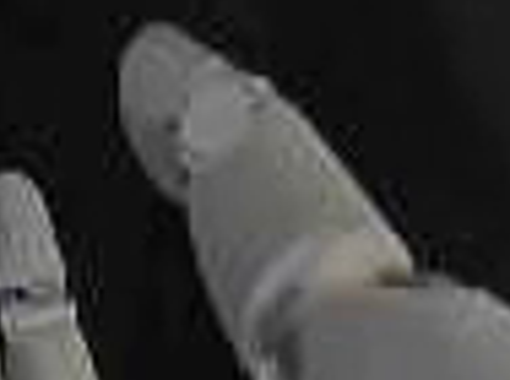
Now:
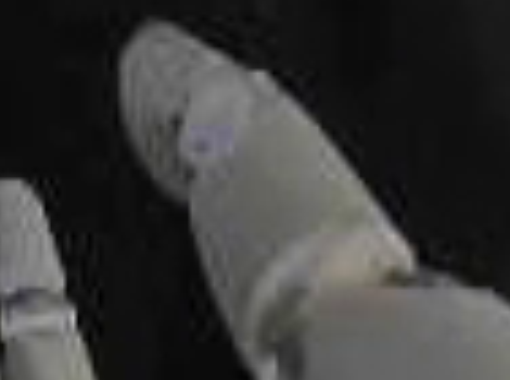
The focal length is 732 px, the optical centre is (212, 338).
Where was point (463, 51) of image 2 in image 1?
[438, 55]
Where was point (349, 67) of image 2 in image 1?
[323, 71]
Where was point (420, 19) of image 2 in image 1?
[395, 22]
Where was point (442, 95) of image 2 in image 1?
[416, 99]
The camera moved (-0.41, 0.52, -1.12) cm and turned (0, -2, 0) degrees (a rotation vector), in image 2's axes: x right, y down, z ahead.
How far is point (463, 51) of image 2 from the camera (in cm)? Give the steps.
In image 1: (438, 55)
Lens distortion: too large to triangulate
Depth by eye ≈ 77.3 cm
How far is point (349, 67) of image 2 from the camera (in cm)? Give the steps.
In image 1: (323, 71)
Lens distortion: too large to triangulate
Depth by eye ≈ 70.8 cm
